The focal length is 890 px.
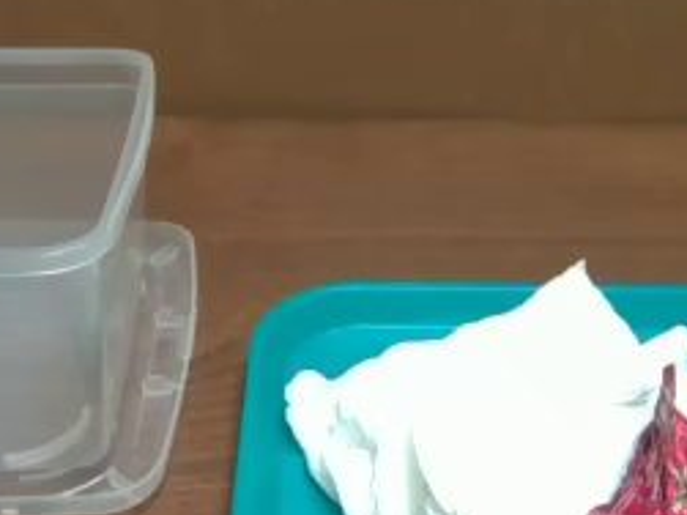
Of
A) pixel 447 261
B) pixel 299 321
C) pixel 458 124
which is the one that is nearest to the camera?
pixel 299 321

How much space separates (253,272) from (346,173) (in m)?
0.124

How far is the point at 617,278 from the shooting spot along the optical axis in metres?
0.453

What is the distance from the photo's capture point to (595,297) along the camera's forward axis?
400 millimetres

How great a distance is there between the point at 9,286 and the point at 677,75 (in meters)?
0.502

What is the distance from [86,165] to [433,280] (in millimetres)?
178

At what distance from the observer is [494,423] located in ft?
1.059

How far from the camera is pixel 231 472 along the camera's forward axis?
329mm

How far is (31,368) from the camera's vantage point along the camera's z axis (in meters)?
0.287

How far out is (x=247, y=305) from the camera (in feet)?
1.375

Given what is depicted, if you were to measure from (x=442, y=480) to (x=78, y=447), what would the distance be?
5.34 inches

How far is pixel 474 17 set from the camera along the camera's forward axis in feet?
1.917

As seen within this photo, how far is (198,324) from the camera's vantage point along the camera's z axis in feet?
1.328

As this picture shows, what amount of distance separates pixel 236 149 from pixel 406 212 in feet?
0.419

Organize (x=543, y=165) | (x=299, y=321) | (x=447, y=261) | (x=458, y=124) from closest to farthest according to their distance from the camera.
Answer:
(x=299, y=321) → (x=447, y=261) → (x=543, y=165) → (x=458, y=124)

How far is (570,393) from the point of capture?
357 millimetres

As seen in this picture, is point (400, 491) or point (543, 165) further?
point (543, 165)

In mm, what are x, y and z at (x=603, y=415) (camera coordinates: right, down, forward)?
(100, 60, 344)

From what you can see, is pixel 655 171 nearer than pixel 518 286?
No

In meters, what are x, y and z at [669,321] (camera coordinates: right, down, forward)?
(0.149, 0.029, 0.409)

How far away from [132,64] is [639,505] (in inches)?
10.58

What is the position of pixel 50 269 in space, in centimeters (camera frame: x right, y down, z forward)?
(-8.5, 0.3, 25.7)

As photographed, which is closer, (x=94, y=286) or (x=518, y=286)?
(x=94, y=286)
